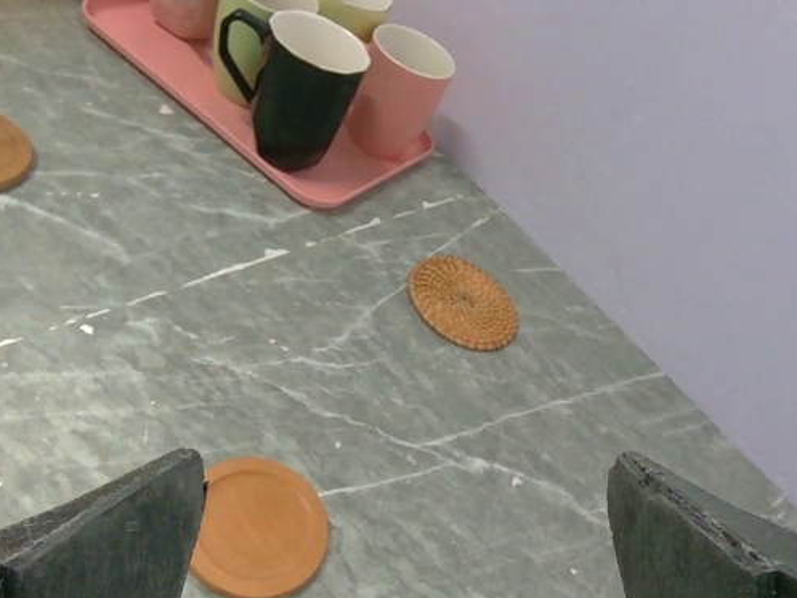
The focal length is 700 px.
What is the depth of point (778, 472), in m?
0.67
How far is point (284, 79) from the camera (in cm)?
54.7
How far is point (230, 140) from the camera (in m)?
0.61
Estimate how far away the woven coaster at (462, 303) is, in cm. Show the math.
Real size ≈ 10.7 cm
Opposite edges: (421, 261), (505, 345)
Size in the image = √((505 - 421)² + (345 - 261)²) = 119 px
Depth = focal length × real size / size in the image = 700 × 10.7 / 119 = 62.9 cm
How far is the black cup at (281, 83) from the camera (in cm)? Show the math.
Real size ≈ 11.9 cm
Opposite edges: (218, 55), (345, 112)
Size in the image = √((345 - 218)² + (112 - 55)²) = 139 px
Depth = focal length × real size / size in the image = 700 × 11.9 / 139 = 59.9 cm
